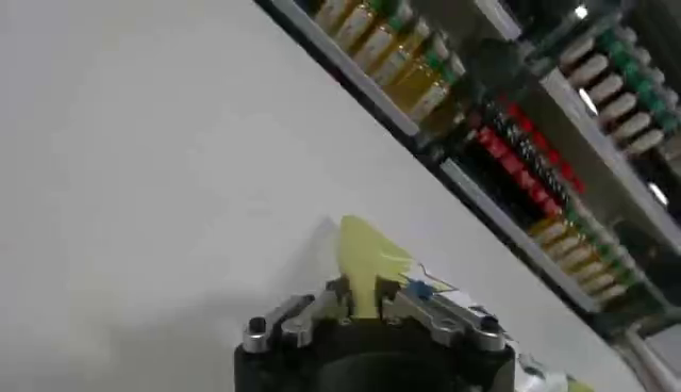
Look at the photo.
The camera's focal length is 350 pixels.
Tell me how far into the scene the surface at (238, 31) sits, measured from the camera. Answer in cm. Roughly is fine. Depth: 37 cm.
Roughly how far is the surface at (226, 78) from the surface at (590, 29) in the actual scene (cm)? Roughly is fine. Estimated: 88 cm.
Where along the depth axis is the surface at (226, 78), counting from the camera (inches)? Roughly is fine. Approximately 11 in.
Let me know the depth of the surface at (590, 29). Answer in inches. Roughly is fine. I'd estimate 31 in.
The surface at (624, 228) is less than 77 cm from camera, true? No.
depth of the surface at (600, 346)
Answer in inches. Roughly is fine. 26 in from the camera.
